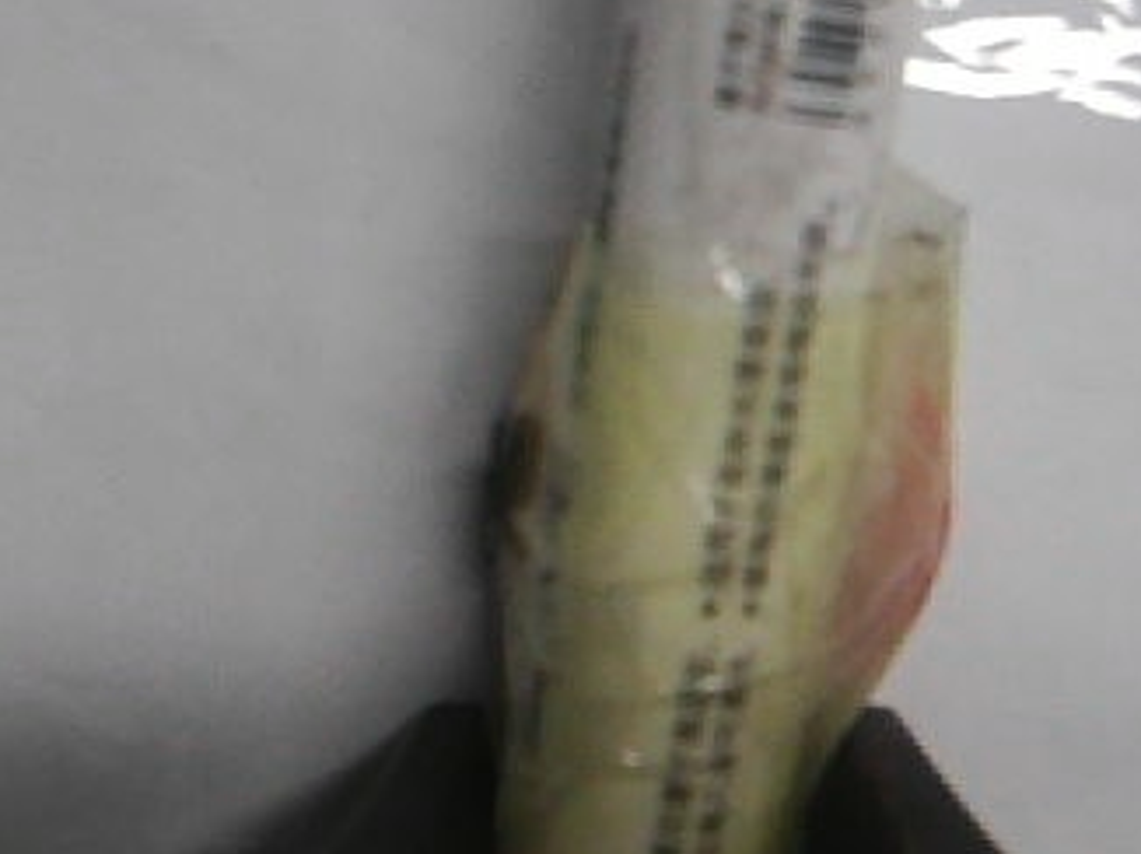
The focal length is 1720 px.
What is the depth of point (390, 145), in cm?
10.4
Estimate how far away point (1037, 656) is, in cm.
11.7
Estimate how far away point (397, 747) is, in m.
0.109
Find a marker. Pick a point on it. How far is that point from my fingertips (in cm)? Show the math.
Where the fingertips would meet: pixel (654, 830), depth ~ 11.6 cm
Marker: pixel (733, 446), depth ~ 9.0 cm
Forward = object depth - fingertip depth = 9.0 - 11.6 = -2.6 cm
Right of the fingertips ~ 0.4 cm
Down from the fingertips ~ -2.7 cm
Straight-line distance = sqrt(forward**2 + right**2 + down**2) = sqrt((-2.6)**2 + 0.4**2 + (-2.7)**2) = 3.8 cm
